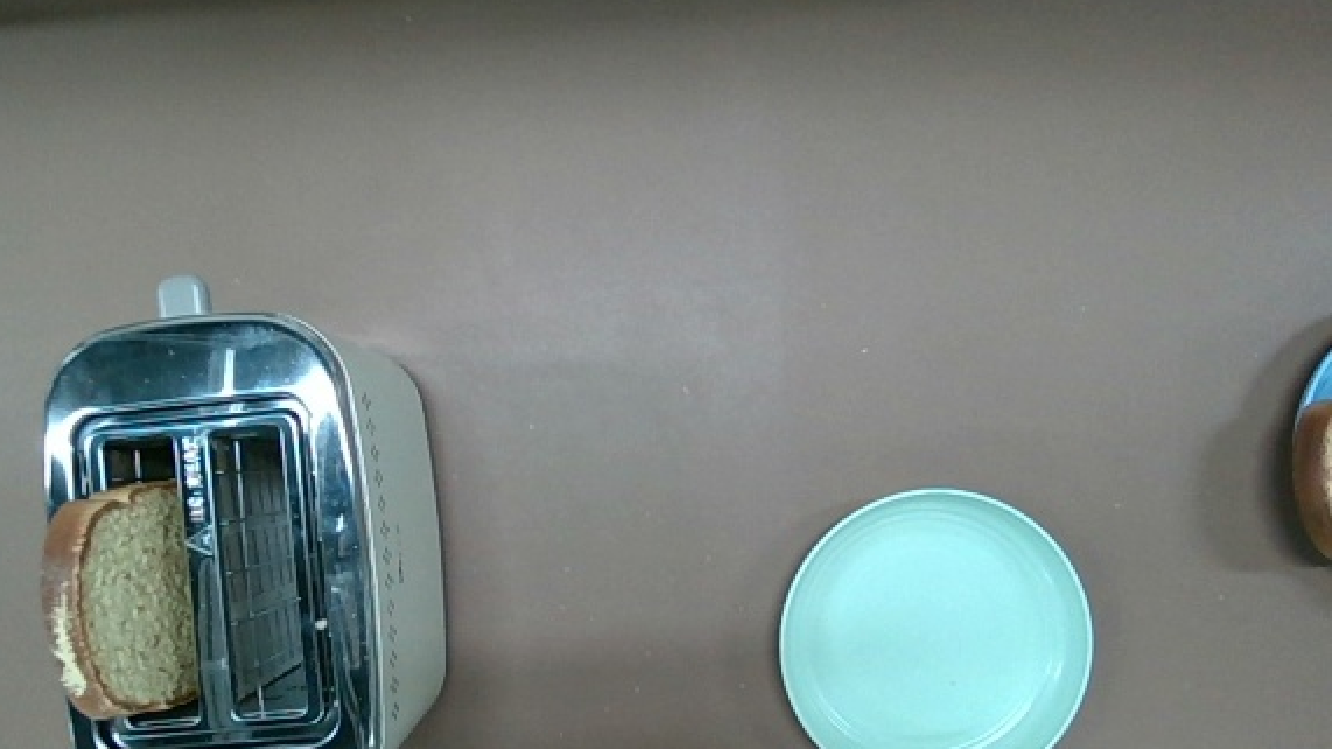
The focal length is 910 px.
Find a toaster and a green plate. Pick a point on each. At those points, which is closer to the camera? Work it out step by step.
Toaster: at (383, 570), depth ~ 45.0 cm
Green plate: at (938, 640), depth ~ 59.0 cm
Comparison: 45.0 < 59.0
Closer to the camera: toaster
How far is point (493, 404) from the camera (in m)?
0.61
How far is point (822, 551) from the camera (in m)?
0.58
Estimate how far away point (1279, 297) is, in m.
0.59
